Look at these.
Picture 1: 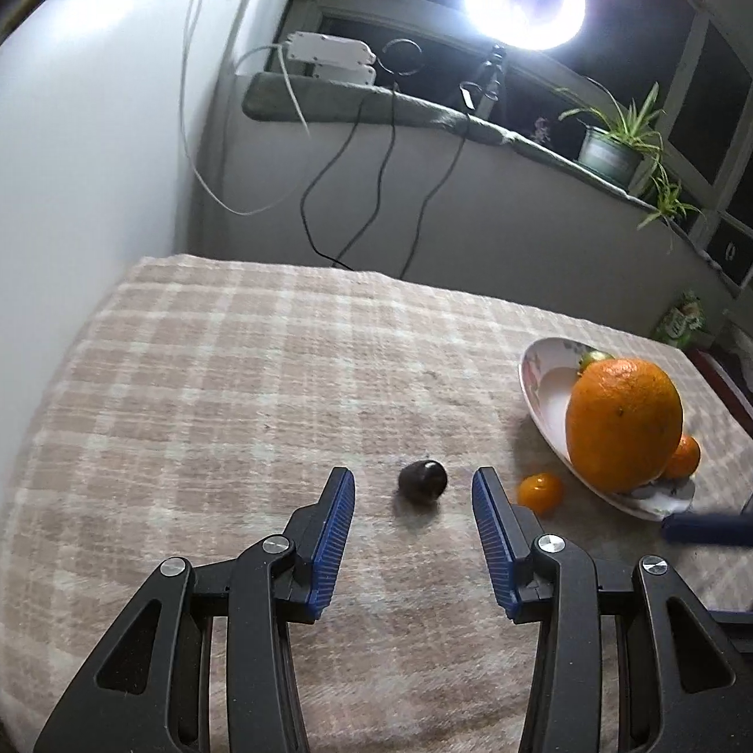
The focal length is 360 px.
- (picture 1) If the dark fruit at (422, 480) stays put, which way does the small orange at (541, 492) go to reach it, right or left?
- left
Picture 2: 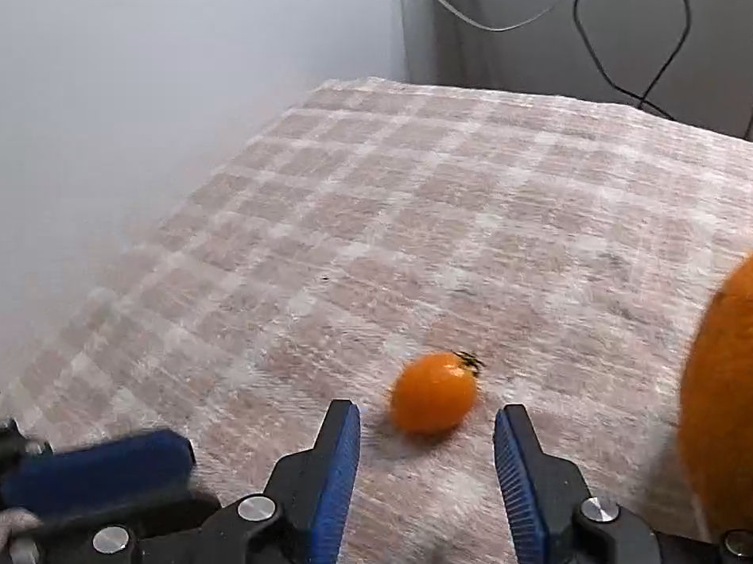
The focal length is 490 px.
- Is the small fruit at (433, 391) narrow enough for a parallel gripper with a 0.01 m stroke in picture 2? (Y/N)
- N
